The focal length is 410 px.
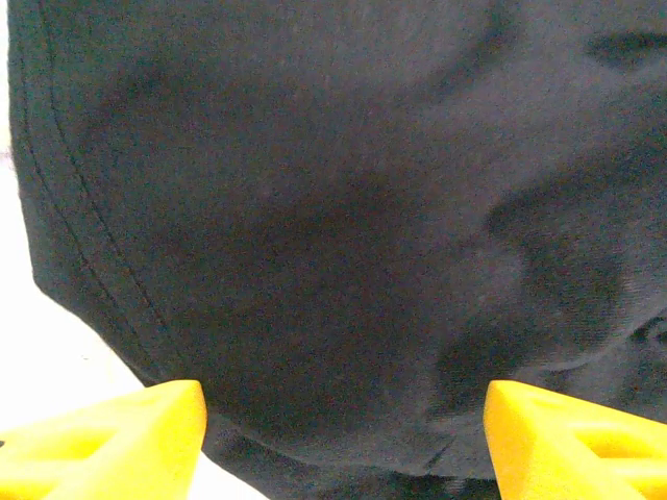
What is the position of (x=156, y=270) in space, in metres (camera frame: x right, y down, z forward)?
(-0.046, 0.005, 0.103)

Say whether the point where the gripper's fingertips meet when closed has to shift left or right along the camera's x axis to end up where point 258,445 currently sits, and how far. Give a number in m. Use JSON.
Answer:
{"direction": "left", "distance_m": 0.023}

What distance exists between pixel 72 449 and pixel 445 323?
0.090m

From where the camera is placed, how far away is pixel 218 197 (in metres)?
0.103

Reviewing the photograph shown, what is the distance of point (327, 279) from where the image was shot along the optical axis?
110mm

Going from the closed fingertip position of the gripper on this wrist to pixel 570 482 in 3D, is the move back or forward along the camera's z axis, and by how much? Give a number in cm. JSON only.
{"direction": "back", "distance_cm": 3.2}

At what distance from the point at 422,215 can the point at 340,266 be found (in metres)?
0.027

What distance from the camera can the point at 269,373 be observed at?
0.107 m

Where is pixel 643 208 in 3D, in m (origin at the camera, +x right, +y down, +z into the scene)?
(0.094, -0.013, 0.124)

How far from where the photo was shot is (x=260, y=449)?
0.370 feet

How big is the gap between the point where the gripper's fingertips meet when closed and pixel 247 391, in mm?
28

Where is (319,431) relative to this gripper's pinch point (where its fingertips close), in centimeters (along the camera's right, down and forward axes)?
(-0.6, 1.2, 1.4)

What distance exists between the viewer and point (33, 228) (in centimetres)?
9.8

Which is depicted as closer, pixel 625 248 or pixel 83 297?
pixel 83 297

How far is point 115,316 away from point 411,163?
86mm

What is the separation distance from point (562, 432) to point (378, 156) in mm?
74

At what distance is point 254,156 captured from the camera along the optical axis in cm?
10.5

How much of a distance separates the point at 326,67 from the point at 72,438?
0.325 ft

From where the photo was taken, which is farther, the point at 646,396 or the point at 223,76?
the point at 646,396

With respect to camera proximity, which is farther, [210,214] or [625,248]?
[625,248]

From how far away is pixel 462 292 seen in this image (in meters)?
0.116

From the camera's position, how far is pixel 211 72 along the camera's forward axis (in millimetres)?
104

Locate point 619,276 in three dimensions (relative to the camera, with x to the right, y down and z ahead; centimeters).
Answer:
(8.4, 0.8, 12.1)

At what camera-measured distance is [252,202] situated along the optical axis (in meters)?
0.104

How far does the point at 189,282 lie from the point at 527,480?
0.086 metres
